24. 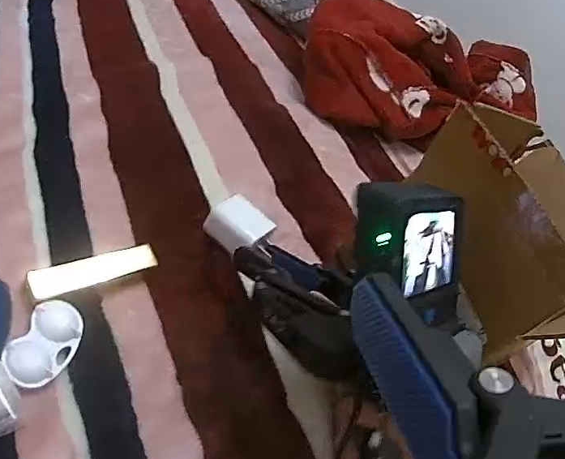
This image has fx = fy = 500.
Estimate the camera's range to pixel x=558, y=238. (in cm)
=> 27.1
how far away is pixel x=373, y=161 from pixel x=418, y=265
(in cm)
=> 36.3
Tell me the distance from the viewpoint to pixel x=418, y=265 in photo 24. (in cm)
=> 24.9
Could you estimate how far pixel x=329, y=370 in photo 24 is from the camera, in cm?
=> 25.1
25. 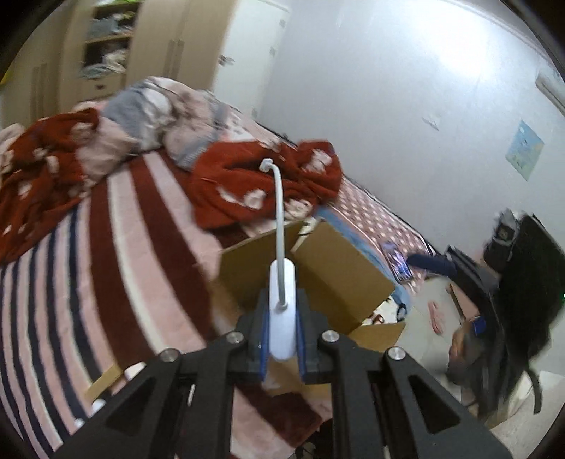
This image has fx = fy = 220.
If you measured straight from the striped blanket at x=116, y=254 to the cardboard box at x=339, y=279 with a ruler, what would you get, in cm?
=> 42.9
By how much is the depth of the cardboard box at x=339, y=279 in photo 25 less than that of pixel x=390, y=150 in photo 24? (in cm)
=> 34.1
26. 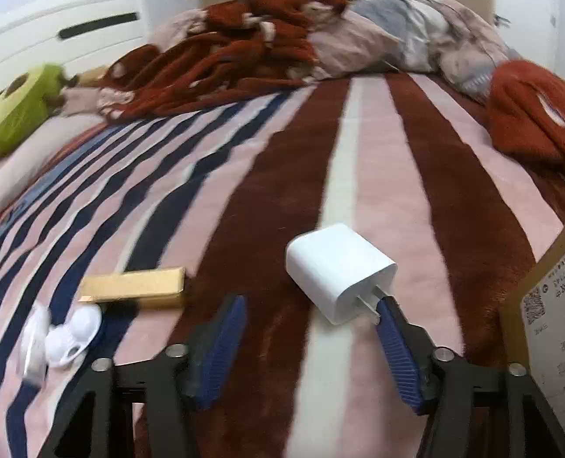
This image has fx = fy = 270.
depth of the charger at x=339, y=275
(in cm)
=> 11.9
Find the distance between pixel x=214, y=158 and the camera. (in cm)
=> 27.9
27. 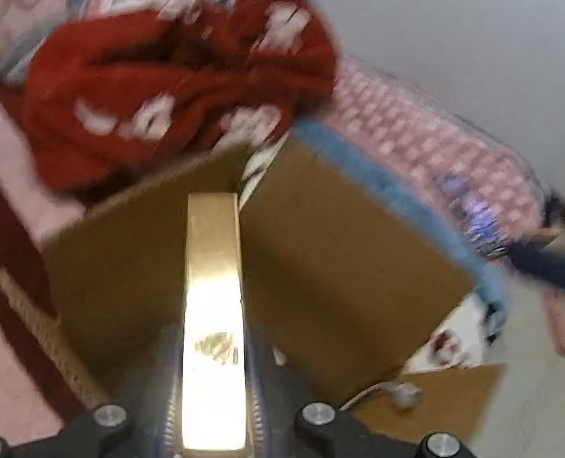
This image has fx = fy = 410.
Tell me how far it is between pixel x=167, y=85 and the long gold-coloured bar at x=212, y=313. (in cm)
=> 40.0
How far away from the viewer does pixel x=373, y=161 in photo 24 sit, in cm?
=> 59.6
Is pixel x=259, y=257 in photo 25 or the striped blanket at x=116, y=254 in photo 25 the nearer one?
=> pixel x=259, y=257 in photo 25
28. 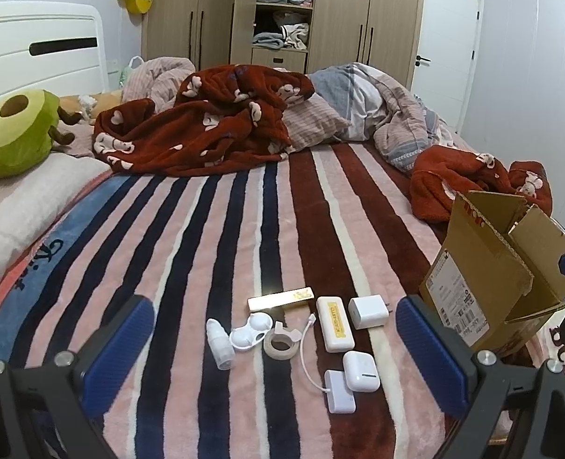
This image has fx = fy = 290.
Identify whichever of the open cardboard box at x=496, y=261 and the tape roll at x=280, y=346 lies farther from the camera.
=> tape roll
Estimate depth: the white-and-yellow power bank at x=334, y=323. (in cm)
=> 34.9
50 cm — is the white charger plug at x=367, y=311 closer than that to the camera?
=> yes
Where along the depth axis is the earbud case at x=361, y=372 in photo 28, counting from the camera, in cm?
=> 28.6
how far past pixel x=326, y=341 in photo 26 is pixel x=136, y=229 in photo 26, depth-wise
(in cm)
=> 8.6
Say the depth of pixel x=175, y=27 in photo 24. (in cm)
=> 62.4
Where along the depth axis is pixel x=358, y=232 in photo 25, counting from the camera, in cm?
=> 62.4
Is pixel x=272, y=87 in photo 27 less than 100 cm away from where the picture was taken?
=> yes
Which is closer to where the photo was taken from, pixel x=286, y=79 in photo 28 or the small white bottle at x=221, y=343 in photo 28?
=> small white bottle at x=221, y=343 in photo 28
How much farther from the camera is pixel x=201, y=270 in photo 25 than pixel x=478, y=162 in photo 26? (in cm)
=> 17.4
